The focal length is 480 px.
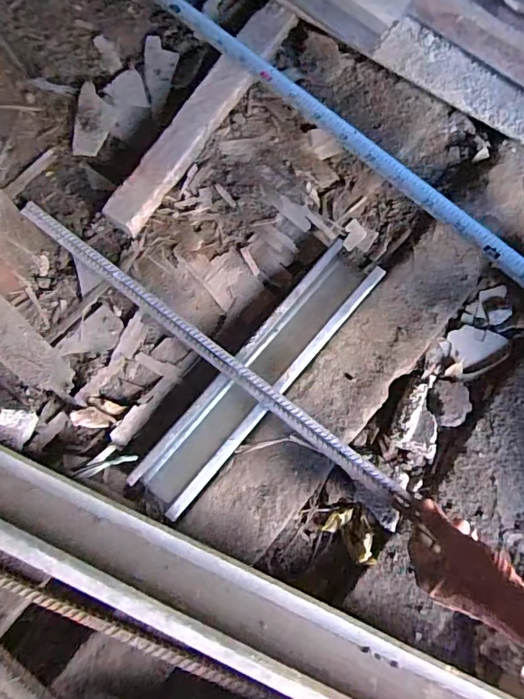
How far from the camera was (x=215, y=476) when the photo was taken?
57.8cm

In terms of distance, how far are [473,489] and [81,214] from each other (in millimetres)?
610

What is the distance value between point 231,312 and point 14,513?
346 millimetres

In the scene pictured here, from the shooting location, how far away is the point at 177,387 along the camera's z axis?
0.60 metres

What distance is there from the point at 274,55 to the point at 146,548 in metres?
0.66

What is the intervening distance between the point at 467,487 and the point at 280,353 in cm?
28.3

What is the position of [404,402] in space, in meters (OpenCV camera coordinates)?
(0.180, 0.067, 0.606)

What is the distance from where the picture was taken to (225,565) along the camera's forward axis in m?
0.53

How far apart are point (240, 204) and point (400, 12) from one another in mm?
339

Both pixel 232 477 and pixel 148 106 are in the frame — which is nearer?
pixel 232 477

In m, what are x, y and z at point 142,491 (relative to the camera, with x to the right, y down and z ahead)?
(-0.150, 0.178, 0.602)

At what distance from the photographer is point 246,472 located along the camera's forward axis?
583mm

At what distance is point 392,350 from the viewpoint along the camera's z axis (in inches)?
24.45

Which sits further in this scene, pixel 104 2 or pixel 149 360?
pixel 104 2

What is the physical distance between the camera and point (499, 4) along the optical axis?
634 mm

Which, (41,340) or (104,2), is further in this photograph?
(104,2)

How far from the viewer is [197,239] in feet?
2.08

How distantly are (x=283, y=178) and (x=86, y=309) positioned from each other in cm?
31.4

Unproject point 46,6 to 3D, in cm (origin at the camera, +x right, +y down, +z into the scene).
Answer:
(-30.7, -49.0, 68.5)

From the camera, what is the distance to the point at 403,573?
0.57m

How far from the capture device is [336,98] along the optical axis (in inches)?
26.78
